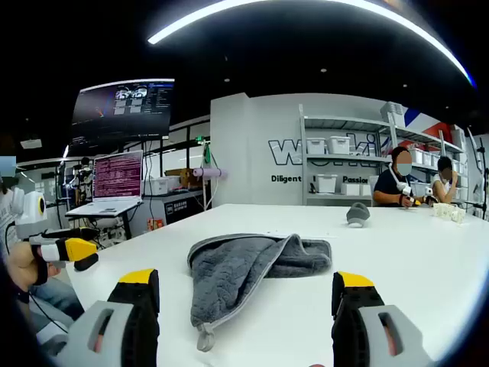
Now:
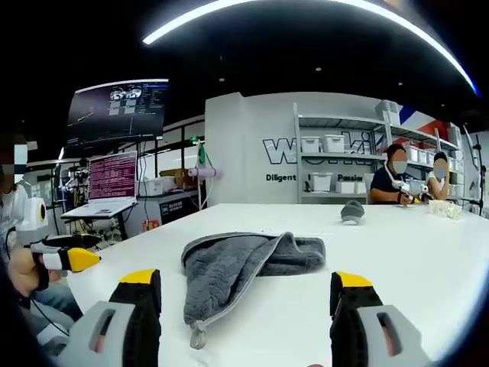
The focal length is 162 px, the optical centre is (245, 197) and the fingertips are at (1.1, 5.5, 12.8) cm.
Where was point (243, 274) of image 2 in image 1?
[250, 276]
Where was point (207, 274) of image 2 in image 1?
[214, 275]
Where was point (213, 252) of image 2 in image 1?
[220, 253]
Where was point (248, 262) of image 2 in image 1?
[256, 264]
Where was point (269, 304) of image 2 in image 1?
[275, 306]
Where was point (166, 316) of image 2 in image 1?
[171, 317]
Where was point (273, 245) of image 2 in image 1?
[281, 247]
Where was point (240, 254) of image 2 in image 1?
[247, 255]
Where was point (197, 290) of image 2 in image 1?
[204, 292]
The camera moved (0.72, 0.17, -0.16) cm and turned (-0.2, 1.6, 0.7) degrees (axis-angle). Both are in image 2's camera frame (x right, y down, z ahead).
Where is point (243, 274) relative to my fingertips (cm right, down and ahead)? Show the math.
In image 1: (250, 276)
Lens distortion: small
With the camera's turn undone = (250, 276) rotated by (0.2, -1.6, -0.7) degrees = (246, 275)
Parallax in x = 246 - 243 = 3 px, too small to triangulate
Depth ~ 26.1 cm
Right of the camera ~ -0.5 cm
Down from the camera ~ 13.6 cm
From the fingertips = (right, down, depth) - fingertips = (-0.5, 13.6, 26.1) - (1.1, 5.5, 12.8) = (-1.6, 8.1, 13.3) cm
Between the fingers? no
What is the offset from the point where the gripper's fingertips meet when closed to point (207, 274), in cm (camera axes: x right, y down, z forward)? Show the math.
In image 1: (214, 275)
Lens distortion: small
With the camera's turn undone = (214, 275) rotated by (0.2, -1.6, -0.7) degrees = (210, 275)
Parallax in x = 210 - 207 = 3 px, too small to triangulate
Depth ~ 25.5 cm
Right of the camera ~ -6.7 cm
Down from the camera ~ 13.5 cm
From the fingertips = (right, down, depth) - fingertips = (-6.7, 13.5, 25.5) - (1.1, 5.5, 12.8) = (-7.8, 8.0, 12.7) cm
Between the fingers? no
